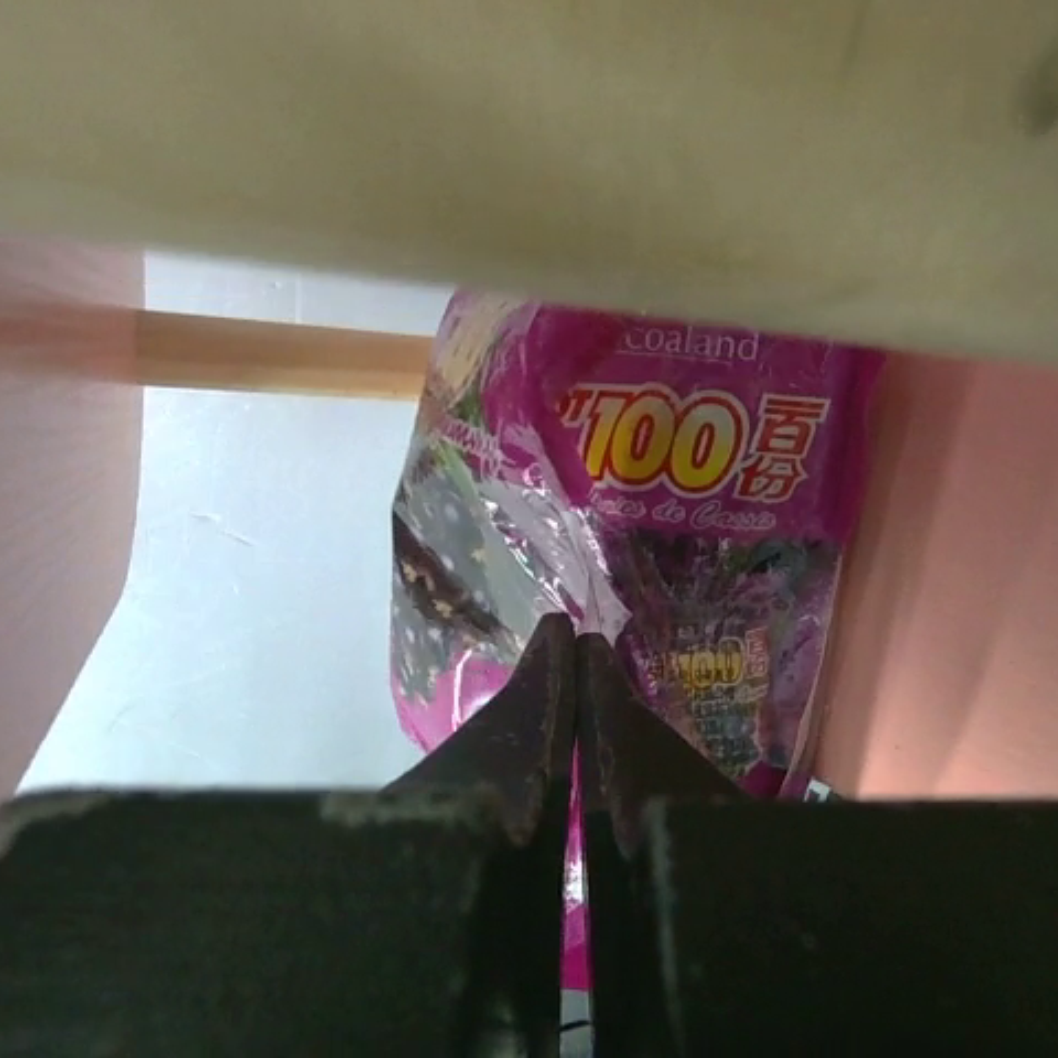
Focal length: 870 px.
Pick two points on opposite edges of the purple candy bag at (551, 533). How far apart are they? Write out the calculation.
Real size ≈ 10.1 cm
Edges: (395, 512), (839, 574)
Apparent size = √((839 − 395)² + (574 − 512)²) = 448 px
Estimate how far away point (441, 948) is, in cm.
3.4
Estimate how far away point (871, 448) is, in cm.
16.7
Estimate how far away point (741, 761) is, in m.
0.17
